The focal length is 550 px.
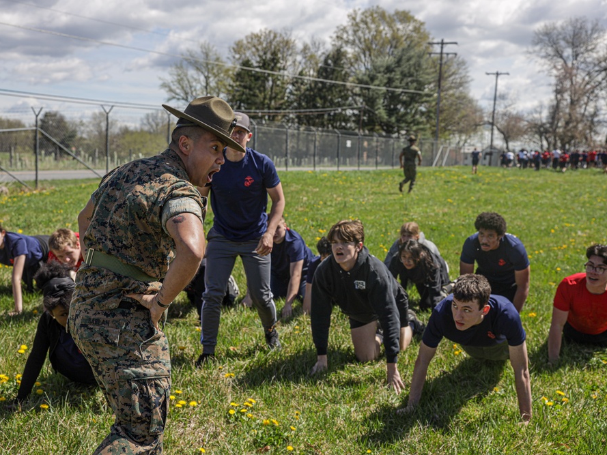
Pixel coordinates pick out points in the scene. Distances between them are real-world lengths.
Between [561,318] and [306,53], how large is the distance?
47.5 metres

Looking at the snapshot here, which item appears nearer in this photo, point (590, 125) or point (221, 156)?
point (221, 156)

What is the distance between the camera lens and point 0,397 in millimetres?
4013

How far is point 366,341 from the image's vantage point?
508 cm

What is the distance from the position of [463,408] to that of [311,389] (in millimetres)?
1166

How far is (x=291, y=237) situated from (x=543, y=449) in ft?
12.0

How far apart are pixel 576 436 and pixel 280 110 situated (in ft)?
139

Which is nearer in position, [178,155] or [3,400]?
[178,155]

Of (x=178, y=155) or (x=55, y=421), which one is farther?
(x=55, y=421)

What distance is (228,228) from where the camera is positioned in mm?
4850

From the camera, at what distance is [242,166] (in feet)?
15.4

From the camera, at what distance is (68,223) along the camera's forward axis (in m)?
10.9

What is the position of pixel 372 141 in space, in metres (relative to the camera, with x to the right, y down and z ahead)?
(4.32, -5.39, 34.73)

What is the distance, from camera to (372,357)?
199 inches

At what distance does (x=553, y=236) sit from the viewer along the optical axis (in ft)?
37.8

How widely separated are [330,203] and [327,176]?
21.1ft

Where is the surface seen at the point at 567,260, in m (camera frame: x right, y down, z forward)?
(4.46, 0.55, 9.35)

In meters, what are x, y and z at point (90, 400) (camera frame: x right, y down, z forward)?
(-1.54, 1.25, 4.02)

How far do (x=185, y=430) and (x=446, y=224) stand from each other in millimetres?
9572

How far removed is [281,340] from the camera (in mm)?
5407

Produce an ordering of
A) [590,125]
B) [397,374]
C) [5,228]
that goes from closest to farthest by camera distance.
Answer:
[397,374] → [5,228] → [590,125]

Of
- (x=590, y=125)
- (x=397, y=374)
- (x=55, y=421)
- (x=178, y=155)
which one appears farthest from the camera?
(x=590, y=125)

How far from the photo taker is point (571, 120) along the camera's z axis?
53.4 m
